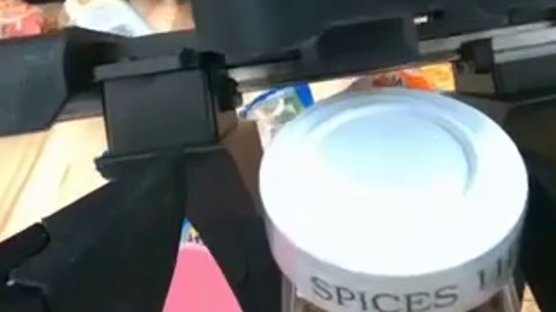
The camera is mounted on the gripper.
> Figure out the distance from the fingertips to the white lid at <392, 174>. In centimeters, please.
2.0 cm in a straight line.
